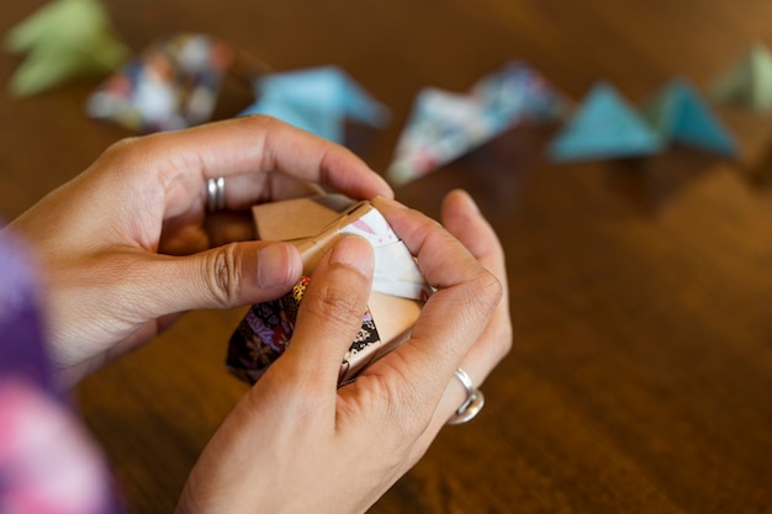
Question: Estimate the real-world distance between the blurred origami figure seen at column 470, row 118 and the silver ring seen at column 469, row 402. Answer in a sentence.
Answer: Going straight from the blurred origami figure seen at column 470, row 118 to the silver ring seen at column 469, row 402 covers 22.0 cm.

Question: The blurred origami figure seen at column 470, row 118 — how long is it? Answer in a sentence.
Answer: Measured along its longest side, the blurred origami figure seen at column 470, row 118 is about 10.1 cm.

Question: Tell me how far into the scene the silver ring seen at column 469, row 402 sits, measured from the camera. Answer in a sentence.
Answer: The silver ring seen at column 469, row 402 appears at a camera distance of 44.5 cm.

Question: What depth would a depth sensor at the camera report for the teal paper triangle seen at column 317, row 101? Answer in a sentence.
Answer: The camera's distance to the teal paper triangle seen at column 317, row 101 comes out to 60.7 cm.

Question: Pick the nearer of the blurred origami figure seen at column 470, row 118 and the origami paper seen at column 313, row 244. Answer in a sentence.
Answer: Of the blurred origami figure seen at column 470, row 118 and the origami paper seen at column 313, row 244, the one in front from the camera's view is the origami paper.

